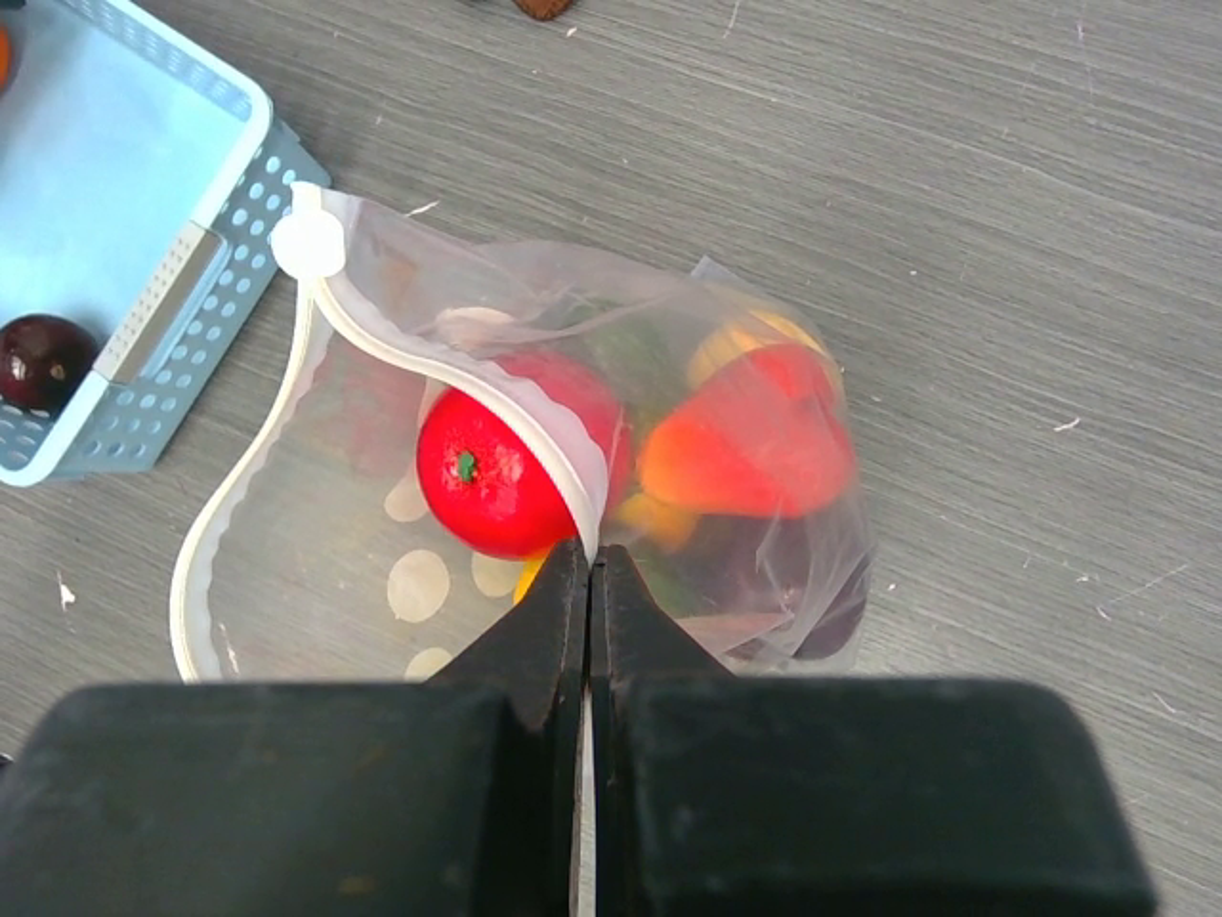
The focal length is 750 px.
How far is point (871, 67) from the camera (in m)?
0.37
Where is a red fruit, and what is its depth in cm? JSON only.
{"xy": [48, 354], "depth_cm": 38.1}
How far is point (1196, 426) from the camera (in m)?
0.34
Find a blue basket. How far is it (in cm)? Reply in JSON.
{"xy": [149, 163], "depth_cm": 41.8}
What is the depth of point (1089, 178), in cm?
35.3
